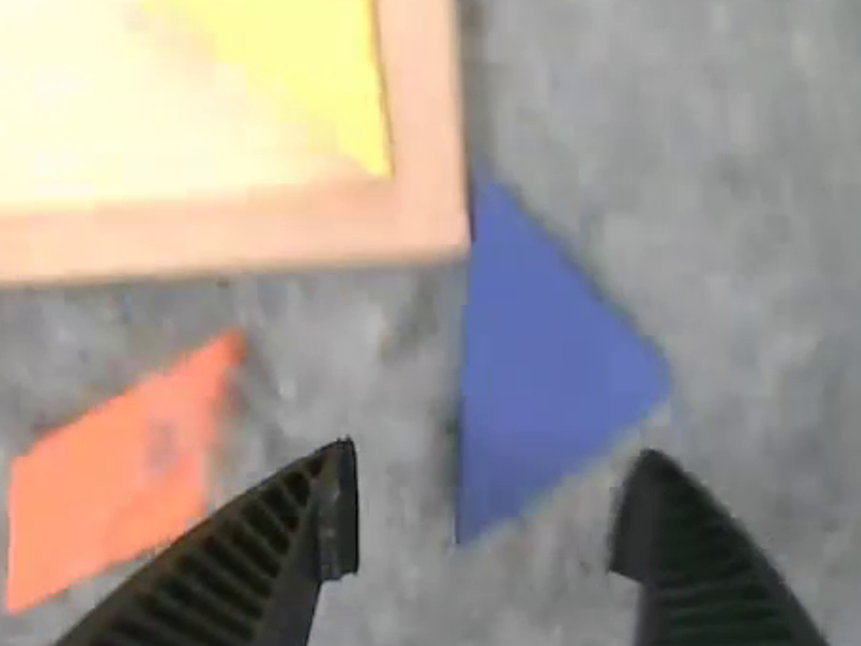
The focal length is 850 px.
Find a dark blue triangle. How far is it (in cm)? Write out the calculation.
Pixel: (538, 364)
Edge pixels: (463, 346), (659, 355)
Apparent span = √((659 - 463)² + (355 - 346)²) = 196 px
True span ≈ 3.3 cm
Depth = focal length × true span / apparent span = 850 × 3.3 / 196 = 14.3 cm
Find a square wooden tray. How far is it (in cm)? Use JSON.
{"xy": [171, 232], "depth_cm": 13.3}
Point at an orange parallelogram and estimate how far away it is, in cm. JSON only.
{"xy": [123, 468], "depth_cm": 14.5}
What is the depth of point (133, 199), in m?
0.132
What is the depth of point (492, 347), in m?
0.141
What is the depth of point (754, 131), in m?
0.128
